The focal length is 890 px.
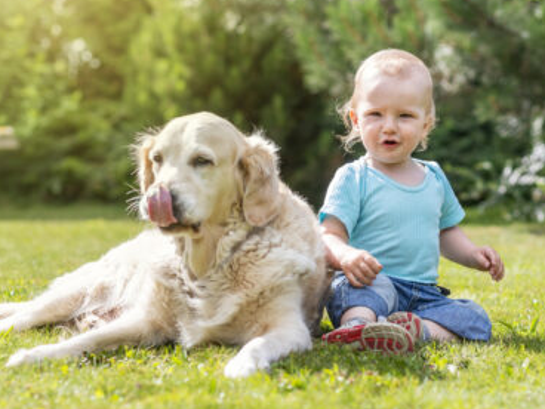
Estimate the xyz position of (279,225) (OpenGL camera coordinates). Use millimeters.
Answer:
(30, -94, -3907)

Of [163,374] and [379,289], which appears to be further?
[379,289]

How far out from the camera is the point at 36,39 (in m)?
14.0

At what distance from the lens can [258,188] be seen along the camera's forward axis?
3793mm

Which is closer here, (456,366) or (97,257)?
(456,366)

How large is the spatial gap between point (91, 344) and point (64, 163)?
383 inches

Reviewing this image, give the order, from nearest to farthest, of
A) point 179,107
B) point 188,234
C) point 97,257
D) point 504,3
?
point 188,234, point 97,257, point 504,3, point 179,107

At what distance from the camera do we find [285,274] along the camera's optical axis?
3.75 metres

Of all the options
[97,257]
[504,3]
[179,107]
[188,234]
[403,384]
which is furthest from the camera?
[179,107]

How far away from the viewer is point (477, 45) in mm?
8856

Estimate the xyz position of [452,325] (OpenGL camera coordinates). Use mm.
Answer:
(789, -530, -3867)

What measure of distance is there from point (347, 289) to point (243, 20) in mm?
8197

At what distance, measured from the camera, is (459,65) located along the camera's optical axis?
9.26 meters

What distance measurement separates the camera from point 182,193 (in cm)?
351

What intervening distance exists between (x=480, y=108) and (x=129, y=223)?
13.3ft

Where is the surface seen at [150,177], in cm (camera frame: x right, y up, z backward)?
(-53, 12, -391)

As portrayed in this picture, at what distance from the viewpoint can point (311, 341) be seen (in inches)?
149

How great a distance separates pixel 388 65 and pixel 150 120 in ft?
26.1

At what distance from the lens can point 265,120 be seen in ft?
38.2

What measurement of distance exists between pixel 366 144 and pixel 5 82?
33.8ft

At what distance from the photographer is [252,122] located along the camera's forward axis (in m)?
11.8

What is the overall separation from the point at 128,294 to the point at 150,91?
26.7 feet

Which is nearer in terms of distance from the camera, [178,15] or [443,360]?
[443,360]
